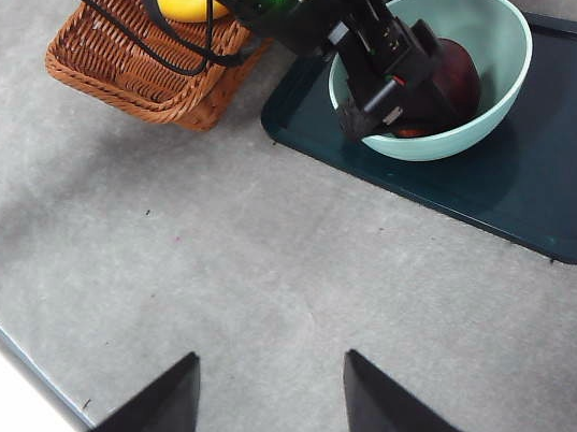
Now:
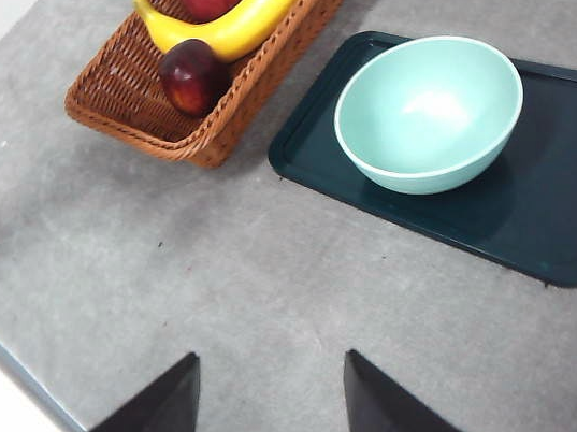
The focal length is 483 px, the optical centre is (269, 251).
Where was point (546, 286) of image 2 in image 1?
[552, 262]
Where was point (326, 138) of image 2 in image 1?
[321, 100]
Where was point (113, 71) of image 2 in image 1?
[96, 25]
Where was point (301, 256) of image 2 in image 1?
[294, 226]
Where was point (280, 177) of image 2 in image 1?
[274, 142]
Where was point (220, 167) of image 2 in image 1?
[211, 130]
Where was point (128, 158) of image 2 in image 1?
[114, 120]
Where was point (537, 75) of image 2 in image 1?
[551, 31]
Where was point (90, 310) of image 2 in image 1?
[76, 280]
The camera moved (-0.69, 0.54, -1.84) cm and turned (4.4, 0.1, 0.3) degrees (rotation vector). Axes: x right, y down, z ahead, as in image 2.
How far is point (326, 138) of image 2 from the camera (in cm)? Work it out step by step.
Match in image 1: (321, 100)
Lens distortion: small
With the camera's turn undone = (321, 100) rotated by (-4.4, -0.1, -0.3) degrees = (318, 140)
Shift in x = 318 - 326 = -8 px, too small to triangulate
Depth ≈ 41.8 cm
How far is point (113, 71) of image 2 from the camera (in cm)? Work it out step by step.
Match in image 1: (96, 25)
Lens distortion: small
With the camera's turn undone = (96, 25) rotated by (-4.4, -0.1, -0.3) degrees = (100, 69)
Shift in x = 100 - 113 = -13 px
Pixels from centre = 100 - 269 = -169 px
Depth = (focal length * move right - pixels from centre * move ahead) / shift = (483 * (-0.69) - (-169) * (-1.84)) / (-13) = (-333.27 - 310.96) / (-13) = -644.23 / (-13) = 49.6 cm
